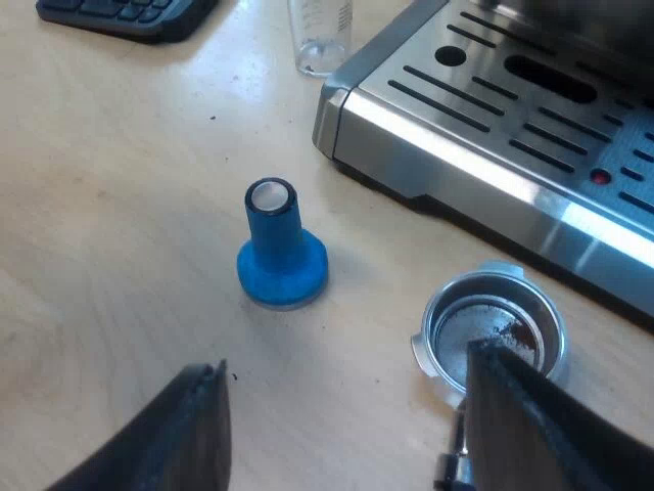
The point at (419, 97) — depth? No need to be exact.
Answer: 14 in
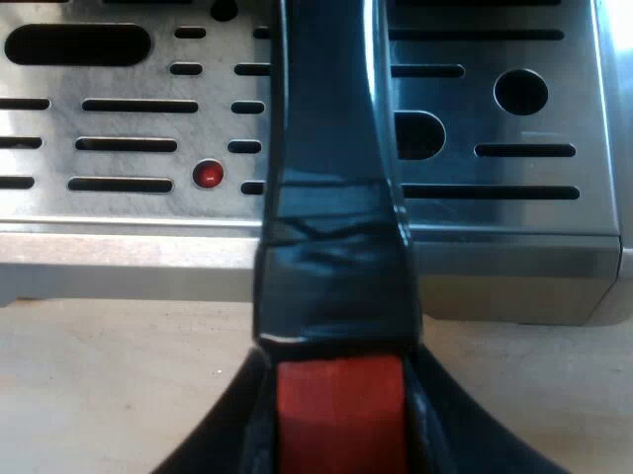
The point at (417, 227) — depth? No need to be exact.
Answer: 8 in
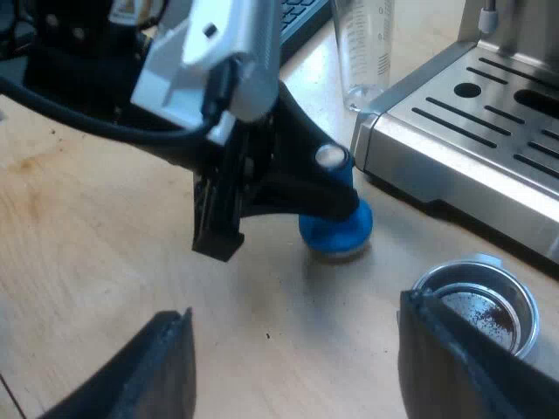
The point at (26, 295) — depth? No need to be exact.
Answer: 15 in
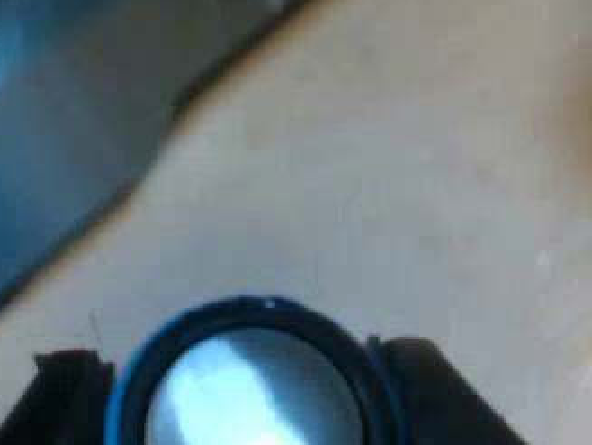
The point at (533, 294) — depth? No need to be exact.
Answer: 7 in
